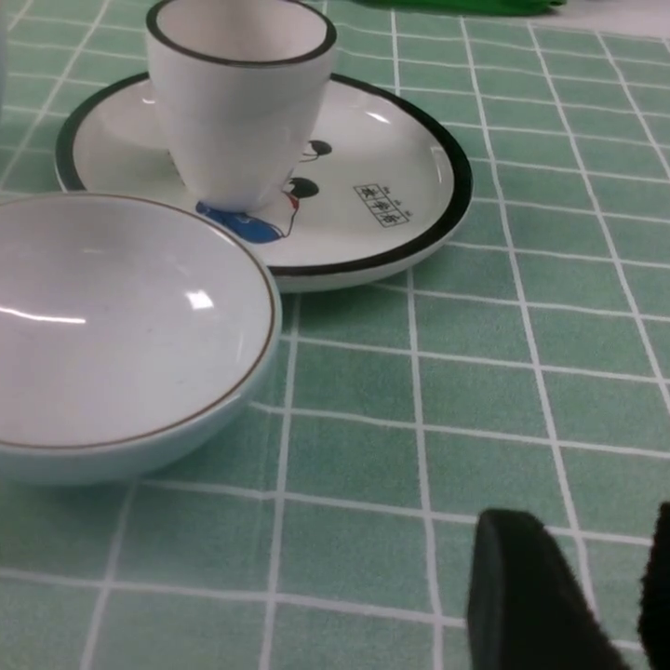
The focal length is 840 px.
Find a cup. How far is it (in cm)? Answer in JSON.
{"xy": [246, 33], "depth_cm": 36.3}
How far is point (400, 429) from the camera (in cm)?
30.1
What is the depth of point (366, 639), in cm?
24.0
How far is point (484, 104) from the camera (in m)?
0.494
